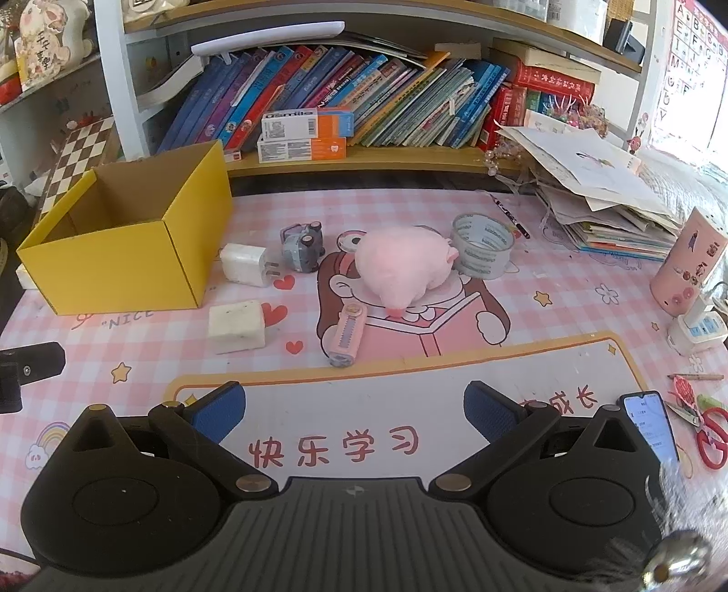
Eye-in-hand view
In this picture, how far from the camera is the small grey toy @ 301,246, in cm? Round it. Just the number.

37

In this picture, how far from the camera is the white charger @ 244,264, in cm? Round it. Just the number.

36

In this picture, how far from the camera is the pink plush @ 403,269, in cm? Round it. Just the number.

32

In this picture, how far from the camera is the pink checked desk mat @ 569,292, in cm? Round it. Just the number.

39

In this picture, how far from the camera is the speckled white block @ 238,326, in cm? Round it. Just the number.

30

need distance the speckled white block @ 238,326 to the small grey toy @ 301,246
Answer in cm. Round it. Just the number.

12

